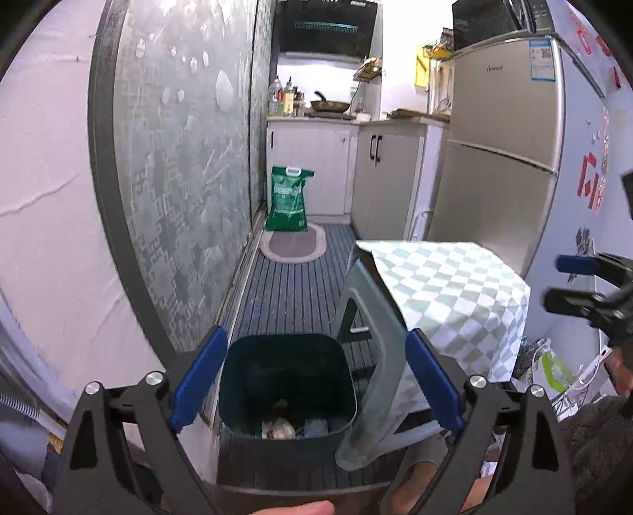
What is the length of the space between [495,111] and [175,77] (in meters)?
0.678

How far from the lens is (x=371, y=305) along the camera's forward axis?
1.238ft

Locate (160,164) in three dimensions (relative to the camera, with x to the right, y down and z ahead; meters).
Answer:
(-0.264, -0.167, 0.330)

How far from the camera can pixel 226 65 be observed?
1.732 feet

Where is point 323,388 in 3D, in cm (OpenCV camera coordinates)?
(2.2, 30.8, 53.8)

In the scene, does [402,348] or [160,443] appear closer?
[160,443]

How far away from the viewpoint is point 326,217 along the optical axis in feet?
5.557

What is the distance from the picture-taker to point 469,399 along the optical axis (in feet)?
0.202

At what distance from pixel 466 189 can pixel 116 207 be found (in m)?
0.730

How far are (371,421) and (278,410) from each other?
1.012ft

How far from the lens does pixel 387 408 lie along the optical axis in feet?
1.007

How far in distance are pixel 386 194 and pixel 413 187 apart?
0.247m

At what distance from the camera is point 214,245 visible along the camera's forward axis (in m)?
0.662

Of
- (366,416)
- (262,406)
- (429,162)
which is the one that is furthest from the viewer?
(429,162)

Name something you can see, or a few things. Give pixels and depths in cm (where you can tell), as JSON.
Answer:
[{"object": "green-and-white checked tablecloth", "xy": [447, 293], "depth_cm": 31.6}, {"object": "patterned sliding glass door", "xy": [186, 190]}, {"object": "dark teal square plastic bin", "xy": [286, 380], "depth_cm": 53.1}]

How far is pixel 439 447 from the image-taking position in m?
0.414

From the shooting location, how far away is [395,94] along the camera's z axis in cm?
124.4

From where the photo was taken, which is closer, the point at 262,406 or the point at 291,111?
the point at 262,406
